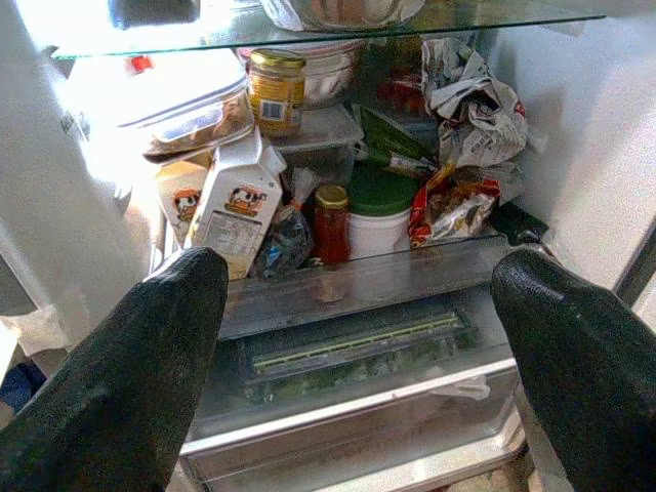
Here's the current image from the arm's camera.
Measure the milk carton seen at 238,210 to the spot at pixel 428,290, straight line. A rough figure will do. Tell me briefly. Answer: Around 12 inches.
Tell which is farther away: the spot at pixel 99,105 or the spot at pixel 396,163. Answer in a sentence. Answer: The spot at pixel 396,163 is the farther one.
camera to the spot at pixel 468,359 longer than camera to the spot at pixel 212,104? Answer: yes
